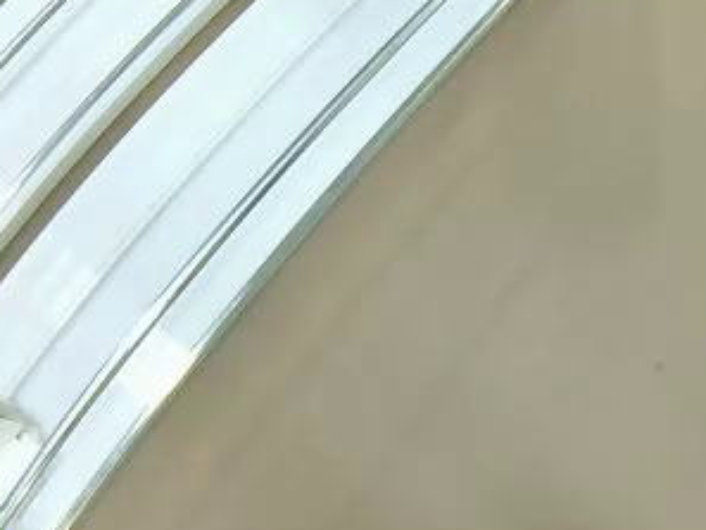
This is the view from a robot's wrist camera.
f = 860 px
Q1. Please report the distance between the lens and the spot at (643,483). Report lengths in metres.
A1. 0.242 metres

Q2. Please report the distance between the lens and the spot at (8,127). Report lengths in metres.
A2. 0.268 metres

Q3. Please report the distance between the lens and the spot at (224,127). Report lengths in metres.
A3. 0.267 metres

Q4. Please report the distance between the lens and the spot at (664,405). Report lengths in metres.
A4. 0.249 metres

Q5. Please report the distance between the lens and the spot at (695,215). Report lengths in metres.
A5. 0.265 metres

Q6. Please report the distance between the lens and the spot at (105,81). Report lengths in metres.
A6. 0.246 metres

Q7. Camera-to-spot at (457,393) range? Report lengths in metres.
A7. 0.250 metres

